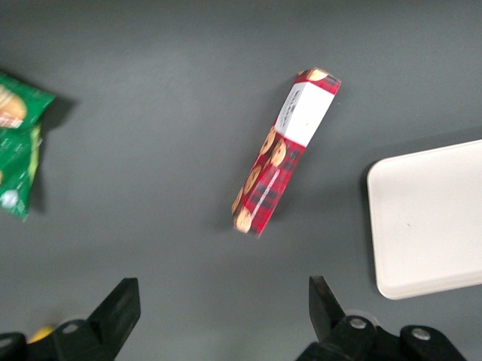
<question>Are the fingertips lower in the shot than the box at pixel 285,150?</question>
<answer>yes</answer>
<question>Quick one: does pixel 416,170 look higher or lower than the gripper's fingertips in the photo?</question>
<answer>higher</answer>
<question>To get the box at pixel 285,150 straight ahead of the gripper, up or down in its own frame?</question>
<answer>up</answer>
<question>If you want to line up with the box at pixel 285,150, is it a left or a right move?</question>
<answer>right</answer>
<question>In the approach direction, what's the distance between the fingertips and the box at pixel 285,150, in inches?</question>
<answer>8.9</answer>
